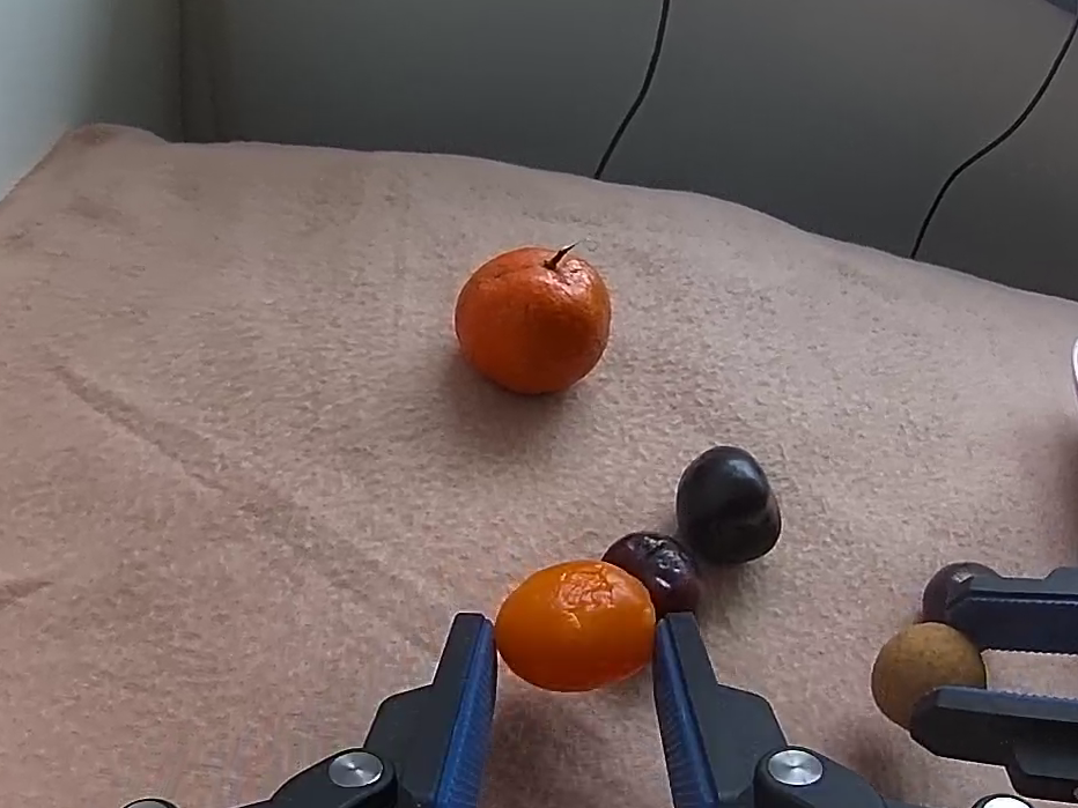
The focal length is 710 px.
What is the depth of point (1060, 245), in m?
0.479
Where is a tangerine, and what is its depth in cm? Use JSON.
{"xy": [573, 624], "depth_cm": 11.5}
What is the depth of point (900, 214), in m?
0.449
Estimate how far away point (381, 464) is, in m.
0.164
